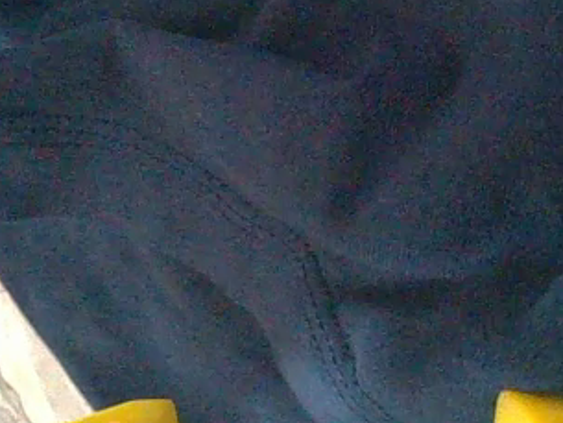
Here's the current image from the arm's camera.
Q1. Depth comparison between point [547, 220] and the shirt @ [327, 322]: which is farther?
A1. The shirt @ [327, 322].

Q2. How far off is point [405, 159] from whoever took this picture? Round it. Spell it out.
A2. Twelve centimetres.

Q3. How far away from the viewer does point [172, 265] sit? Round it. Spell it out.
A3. Eighteen centimetres.

